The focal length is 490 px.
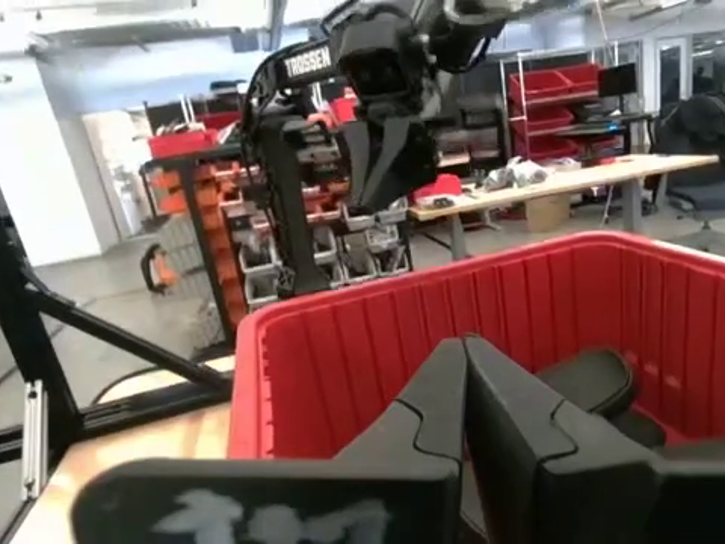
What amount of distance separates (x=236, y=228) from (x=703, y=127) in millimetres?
3165

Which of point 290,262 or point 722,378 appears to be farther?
point 290,262

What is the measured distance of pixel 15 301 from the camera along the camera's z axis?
70.4 cm

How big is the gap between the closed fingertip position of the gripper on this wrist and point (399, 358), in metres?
0.424

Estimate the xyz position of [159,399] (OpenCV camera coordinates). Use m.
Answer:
(-0.304, 0.193, 0.769)

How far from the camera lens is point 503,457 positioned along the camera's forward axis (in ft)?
0.234

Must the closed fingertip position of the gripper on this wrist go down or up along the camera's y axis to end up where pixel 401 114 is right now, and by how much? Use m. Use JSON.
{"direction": "up", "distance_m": 0.144}

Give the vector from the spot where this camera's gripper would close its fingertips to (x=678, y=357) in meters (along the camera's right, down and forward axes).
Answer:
(0.294, 0.066, 0.346)

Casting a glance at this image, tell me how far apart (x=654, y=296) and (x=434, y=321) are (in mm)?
232

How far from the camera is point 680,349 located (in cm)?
45.0

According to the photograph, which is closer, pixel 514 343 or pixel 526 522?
pixel 526 522

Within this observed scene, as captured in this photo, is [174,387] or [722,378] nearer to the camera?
[722,378]

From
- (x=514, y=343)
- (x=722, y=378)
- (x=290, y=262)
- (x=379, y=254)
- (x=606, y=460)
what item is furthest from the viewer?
(x=379, y=254)

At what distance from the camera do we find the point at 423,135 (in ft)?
1.215

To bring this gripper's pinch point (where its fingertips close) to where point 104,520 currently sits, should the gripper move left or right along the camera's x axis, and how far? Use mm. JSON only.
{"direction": "left", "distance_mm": 41}

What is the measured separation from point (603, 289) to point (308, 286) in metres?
0.413

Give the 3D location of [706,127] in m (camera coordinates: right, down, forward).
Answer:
(2.381, -1.003, 3.137)

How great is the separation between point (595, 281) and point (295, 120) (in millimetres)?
439

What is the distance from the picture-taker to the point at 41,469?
2.194 ft

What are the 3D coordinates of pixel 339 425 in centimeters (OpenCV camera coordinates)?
(-2.3, 16.3, 52.3)

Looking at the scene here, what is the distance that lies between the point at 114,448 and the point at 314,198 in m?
1.881

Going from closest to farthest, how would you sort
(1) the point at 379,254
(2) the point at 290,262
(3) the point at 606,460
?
(3) the point at 606,460 → (2) the point at 290,262 → (1) the point at 379,254

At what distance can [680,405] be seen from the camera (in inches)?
18.06

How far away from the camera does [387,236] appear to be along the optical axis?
2533mm

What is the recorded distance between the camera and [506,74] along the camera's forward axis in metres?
5.088

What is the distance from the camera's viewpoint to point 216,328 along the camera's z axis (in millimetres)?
3123

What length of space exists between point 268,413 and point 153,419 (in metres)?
0.513
